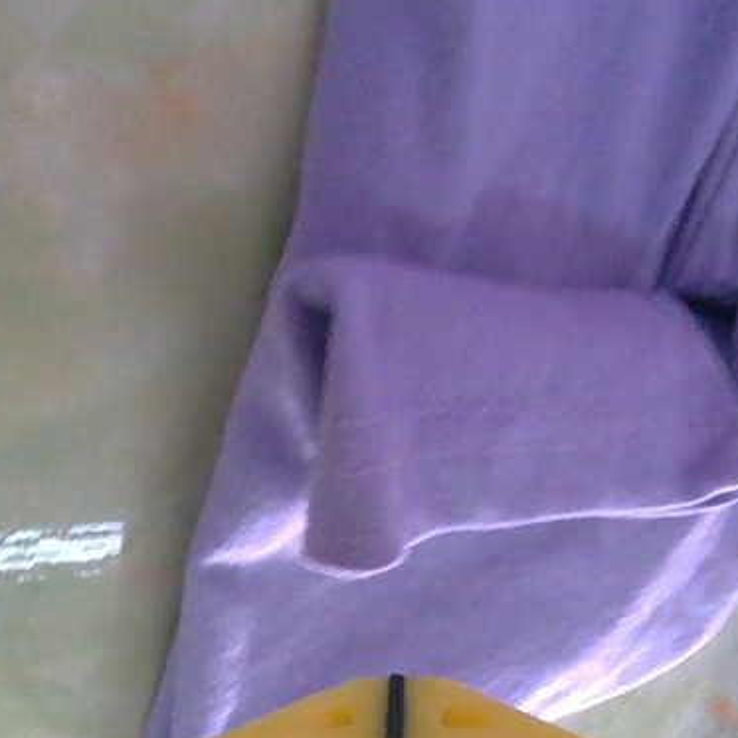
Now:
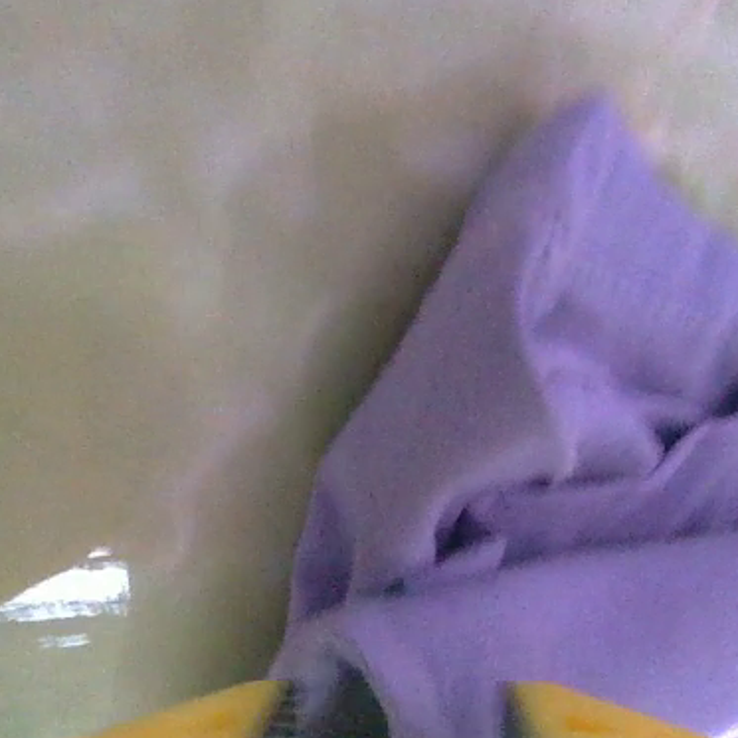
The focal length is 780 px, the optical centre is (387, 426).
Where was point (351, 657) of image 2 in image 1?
moved
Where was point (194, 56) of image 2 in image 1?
out of view
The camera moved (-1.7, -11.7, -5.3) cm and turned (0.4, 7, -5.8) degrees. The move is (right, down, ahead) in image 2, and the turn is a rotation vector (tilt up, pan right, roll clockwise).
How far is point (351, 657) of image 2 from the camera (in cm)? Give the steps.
Same point in image 1: it moved, so can't triangulate
Depth by eye ~ 9.6 cm
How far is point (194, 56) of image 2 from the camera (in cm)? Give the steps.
Same point in image 1: out of view, so can't triangulate
Depth by eye ~ 6.9 cm
